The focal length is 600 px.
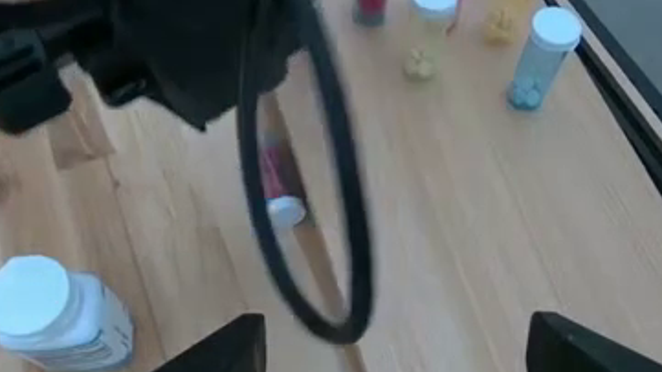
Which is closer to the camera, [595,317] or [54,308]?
[54,308]

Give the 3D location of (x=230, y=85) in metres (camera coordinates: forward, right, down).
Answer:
(0.220, -0.036, -0.036)

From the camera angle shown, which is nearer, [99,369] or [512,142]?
[99,369]

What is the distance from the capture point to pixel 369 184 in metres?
0.346

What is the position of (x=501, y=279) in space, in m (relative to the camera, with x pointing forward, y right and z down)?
(0.316, 0.092, 0.051)

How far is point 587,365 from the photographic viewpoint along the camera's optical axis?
8.0 cm

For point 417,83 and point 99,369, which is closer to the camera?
point 99,369

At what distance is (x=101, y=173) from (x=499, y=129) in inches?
10.21

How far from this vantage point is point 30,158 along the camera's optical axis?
408 millimetres

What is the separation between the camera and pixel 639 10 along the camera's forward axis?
1.614 m

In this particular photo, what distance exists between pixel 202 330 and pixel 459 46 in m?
0.243

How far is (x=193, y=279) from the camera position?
0.365 m

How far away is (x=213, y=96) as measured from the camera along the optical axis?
0.225 metres

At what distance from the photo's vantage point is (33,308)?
0.270 m

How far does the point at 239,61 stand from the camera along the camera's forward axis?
0.210m

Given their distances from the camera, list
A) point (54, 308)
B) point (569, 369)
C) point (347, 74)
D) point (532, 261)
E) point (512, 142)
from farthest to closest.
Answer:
1. point (347, 74)
2. point (512, 142)
3. point (532, 261)
4. point (54, 308)
5. point (569, 369)

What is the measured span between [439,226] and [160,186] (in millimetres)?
186

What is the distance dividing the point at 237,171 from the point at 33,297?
0.533 ft

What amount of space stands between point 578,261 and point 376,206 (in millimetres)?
115

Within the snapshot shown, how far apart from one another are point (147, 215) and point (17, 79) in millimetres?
161

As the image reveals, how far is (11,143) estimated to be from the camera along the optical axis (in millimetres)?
414

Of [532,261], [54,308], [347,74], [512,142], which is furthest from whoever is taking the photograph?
[347,74]

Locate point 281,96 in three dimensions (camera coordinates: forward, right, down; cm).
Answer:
(37.7, -3.0, -5.5)
